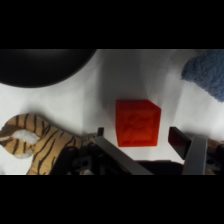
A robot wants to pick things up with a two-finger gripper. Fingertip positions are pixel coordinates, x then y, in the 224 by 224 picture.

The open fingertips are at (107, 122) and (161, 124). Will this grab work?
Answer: Yes

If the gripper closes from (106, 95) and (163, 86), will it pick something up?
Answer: No

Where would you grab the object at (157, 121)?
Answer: [[108, 122], [161, 119]]

